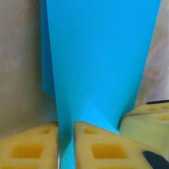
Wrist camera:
**My hand camera: how far up or down to the paper at <104, 11> from my aim in centimetres? Tell me briefly.**
Jog 4.4 cm up.

**Is the paper at <104, 11> positioned to the left or right of the gripper in this frame? Tell me briefly.**
Right, judging by the image.

**If the gripper moves 6 cm in the direction it points, is it still short of the paper at <104, 11>, or not?**
no

